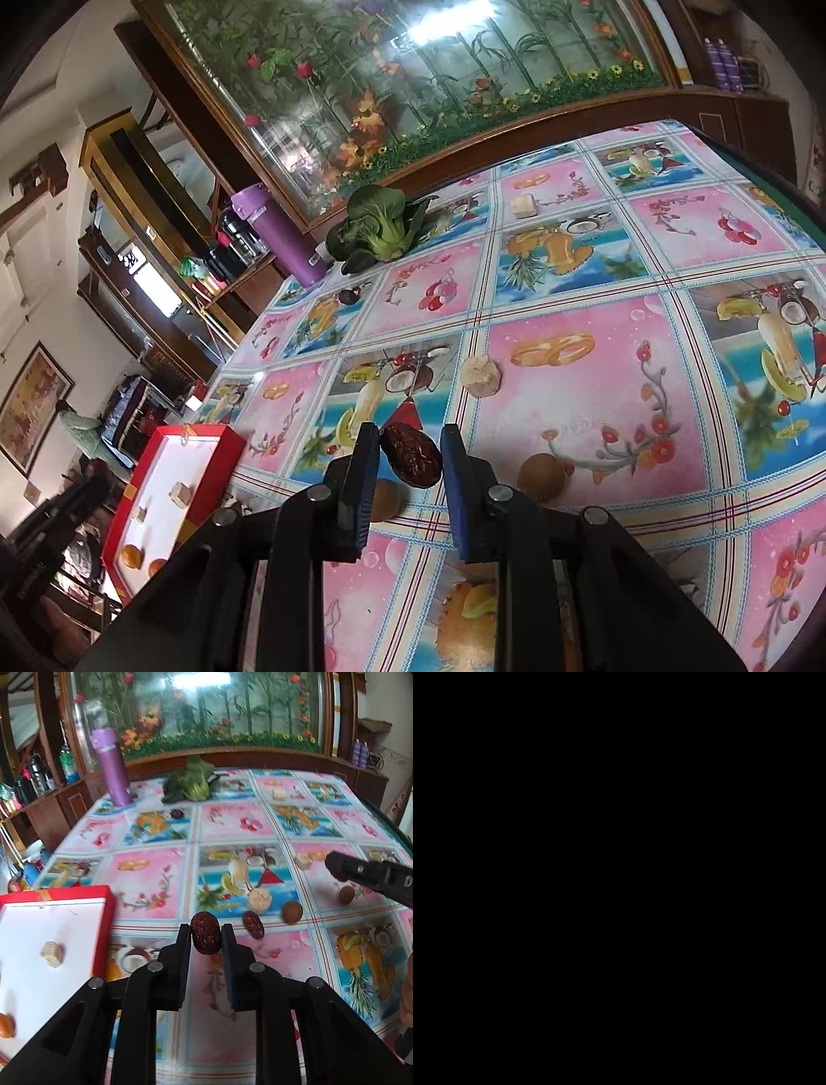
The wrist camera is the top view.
Say the depth of the pale chunk near 480,377. -> about 17.9 cm
I'm wondering whether the pale chunk near 480,377 is less wide than 4 cm. True or false? -> true
